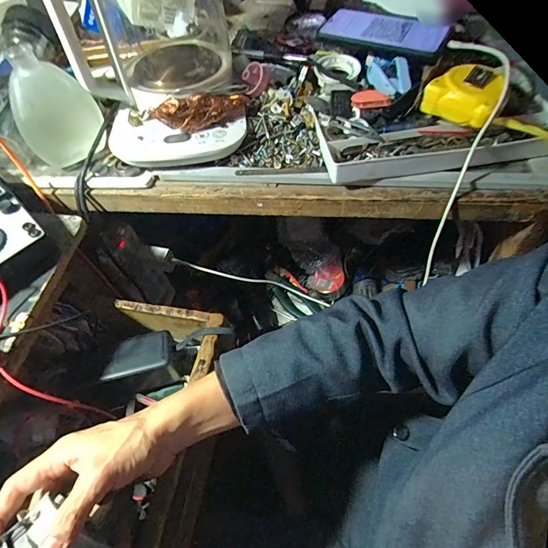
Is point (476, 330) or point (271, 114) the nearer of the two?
point (476, 330)

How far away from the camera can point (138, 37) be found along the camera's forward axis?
53.5 centimetres

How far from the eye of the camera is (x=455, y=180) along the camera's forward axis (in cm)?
42.3

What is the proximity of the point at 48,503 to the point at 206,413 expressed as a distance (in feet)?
0.461

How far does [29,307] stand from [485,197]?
499mm

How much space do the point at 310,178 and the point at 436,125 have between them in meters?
0.155

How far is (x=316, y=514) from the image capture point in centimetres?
55.7

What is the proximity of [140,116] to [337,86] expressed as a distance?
0.817ft

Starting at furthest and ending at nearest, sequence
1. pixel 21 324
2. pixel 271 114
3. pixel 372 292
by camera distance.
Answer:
1. pixel 372 292
2. pixel 271 114
3. pixel 21 324

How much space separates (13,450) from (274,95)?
21.29 inches

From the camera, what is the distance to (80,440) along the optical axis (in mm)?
330

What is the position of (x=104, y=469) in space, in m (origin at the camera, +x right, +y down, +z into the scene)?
(-0.135, 0.156, 0.301)

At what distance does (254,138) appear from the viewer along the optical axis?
0.468 meters

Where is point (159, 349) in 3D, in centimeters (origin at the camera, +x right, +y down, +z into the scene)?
(-14.1, 9.3, 46.5)

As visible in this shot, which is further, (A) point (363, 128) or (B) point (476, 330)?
(A) point (363, 128)

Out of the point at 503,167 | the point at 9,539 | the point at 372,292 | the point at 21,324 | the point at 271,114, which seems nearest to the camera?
the point at 9,539

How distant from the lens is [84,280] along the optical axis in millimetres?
521

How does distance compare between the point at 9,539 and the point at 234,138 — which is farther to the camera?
the point at 234,138

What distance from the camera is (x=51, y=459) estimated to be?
0.322 metres

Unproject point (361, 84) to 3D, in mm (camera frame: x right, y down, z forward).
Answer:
(107, -229, 459)

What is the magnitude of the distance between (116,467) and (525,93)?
58.3 cm

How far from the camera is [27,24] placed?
1.648 ft

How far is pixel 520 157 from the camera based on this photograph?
0.426 metres
